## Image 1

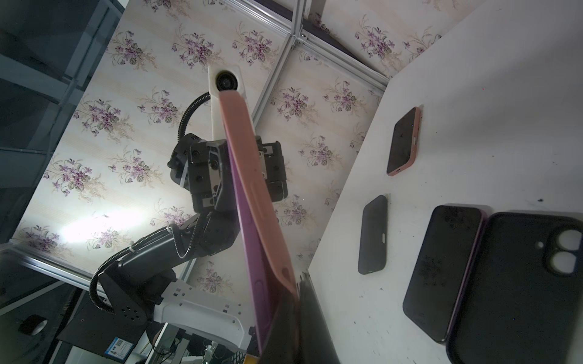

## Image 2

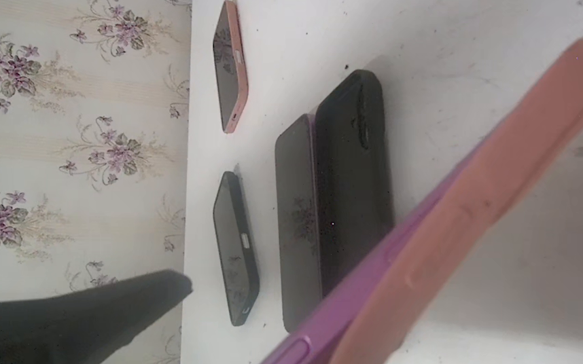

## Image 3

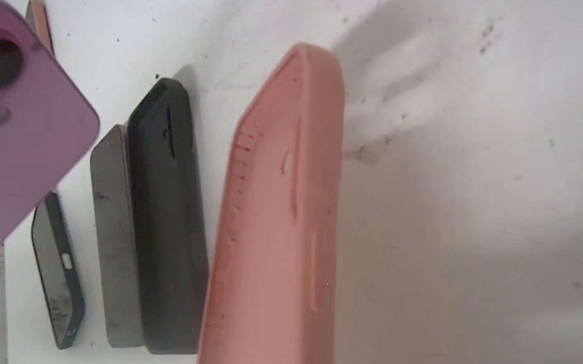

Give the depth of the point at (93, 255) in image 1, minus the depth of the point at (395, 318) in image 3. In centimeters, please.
55.1
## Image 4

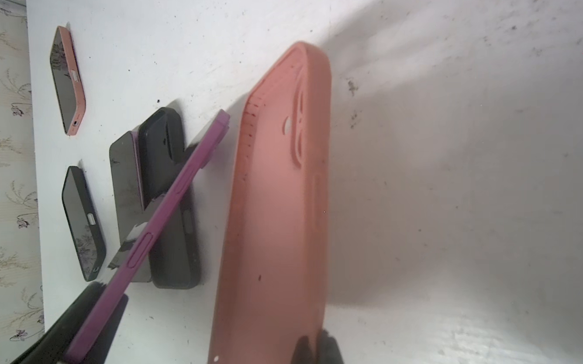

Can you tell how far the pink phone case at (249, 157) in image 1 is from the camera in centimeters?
9.7
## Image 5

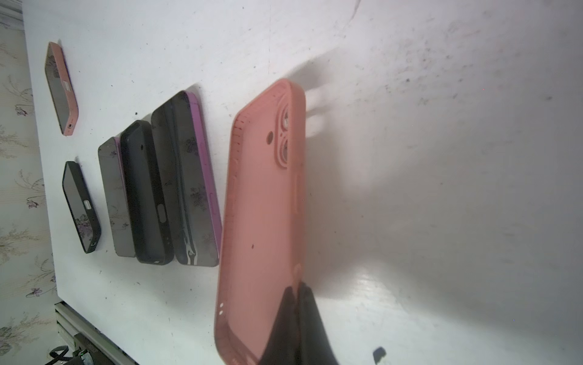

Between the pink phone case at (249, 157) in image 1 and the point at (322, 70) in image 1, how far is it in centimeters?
78.7
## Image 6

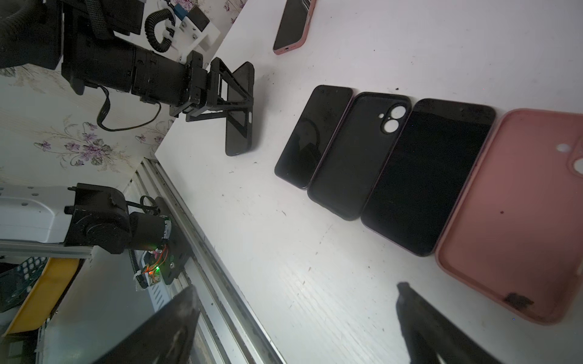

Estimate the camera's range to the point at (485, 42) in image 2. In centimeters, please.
19.3
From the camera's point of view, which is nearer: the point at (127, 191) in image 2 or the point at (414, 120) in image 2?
point at (414, 120) in image 2
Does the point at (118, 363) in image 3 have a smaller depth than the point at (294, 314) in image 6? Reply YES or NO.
NO
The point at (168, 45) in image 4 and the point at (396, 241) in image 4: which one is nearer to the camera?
point at (396, 241) in image 4
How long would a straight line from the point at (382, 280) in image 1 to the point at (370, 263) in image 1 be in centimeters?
3.9
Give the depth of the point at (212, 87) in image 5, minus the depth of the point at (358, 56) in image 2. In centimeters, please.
-11.8
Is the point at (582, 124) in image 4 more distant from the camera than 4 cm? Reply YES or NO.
YES
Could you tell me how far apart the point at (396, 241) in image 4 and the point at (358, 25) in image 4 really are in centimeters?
10.7
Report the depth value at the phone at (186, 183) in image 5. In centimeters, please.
19.4
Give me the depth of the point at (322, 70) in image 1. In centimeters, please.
77.4
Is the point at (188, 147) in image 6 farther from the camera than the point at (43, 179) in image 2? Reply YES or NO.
NO
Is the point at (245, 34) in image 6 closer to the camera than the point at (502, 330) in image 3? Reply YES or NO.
NO
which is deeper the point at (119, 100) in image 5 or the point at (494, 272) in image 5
point at (119, 100) in image 5
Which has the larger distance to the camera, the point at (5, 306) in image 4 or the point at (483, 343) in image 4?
point at (5, 306) in image 4
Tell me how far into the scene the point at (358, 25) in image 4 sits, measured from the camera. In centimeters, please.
15.4
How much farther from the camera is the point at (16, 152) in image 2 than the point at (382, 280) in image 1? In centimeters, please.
40.4
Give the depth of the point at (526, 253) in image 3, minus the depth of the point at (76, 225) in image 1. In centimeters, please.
-57.3
